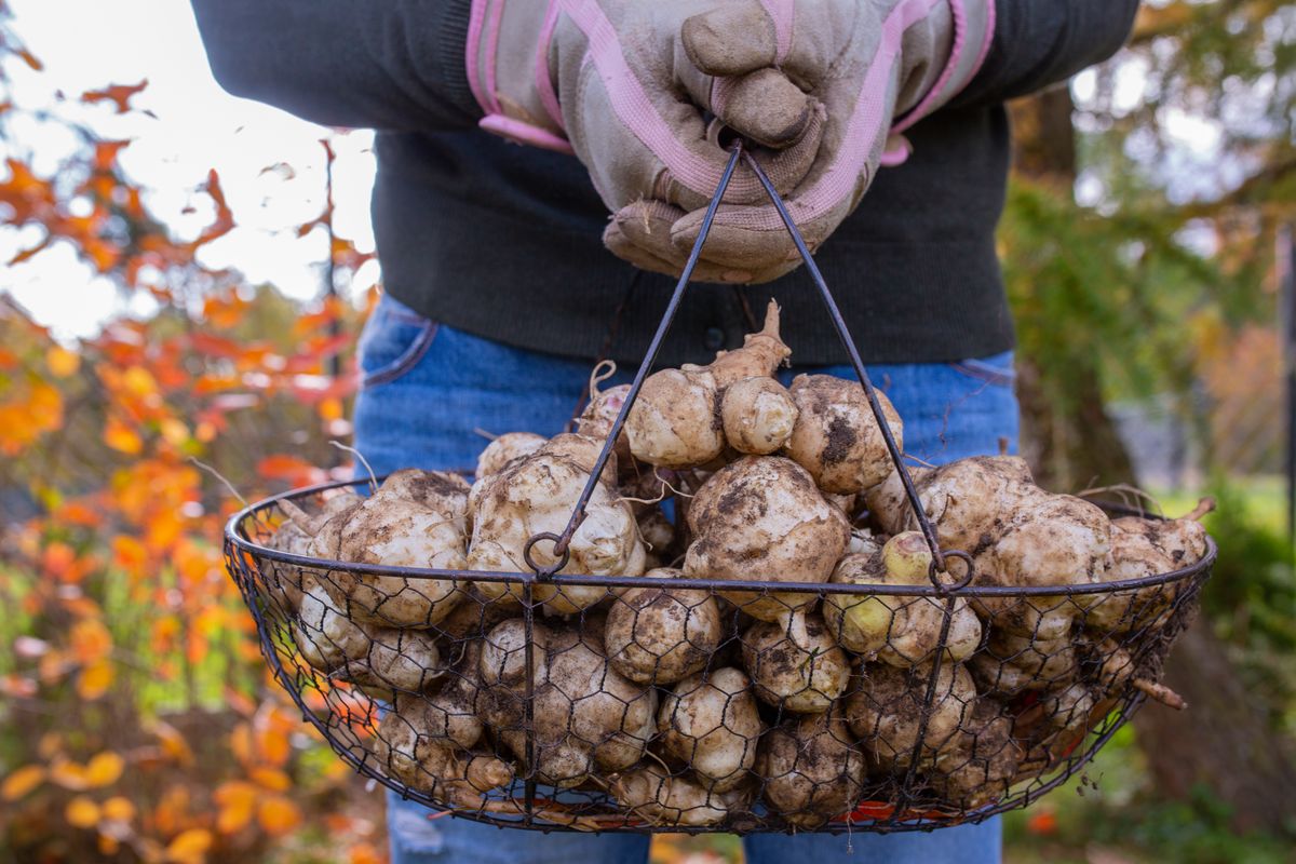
farther target (the pile of tubers, the basket rim) = pile of tubers
camera-to-surface at (472, 322) distance (cm) = 93
camera range to the wire mesh basket (cm) = 71
the basket rim near (730, 586) / the wire mesh basket near (707, 674) distance (cm) = 9
camera-to-surface at (767, 660) distance (cm) = 70
the surface at (1147, 661) depth from viewpoint (cm) = 74
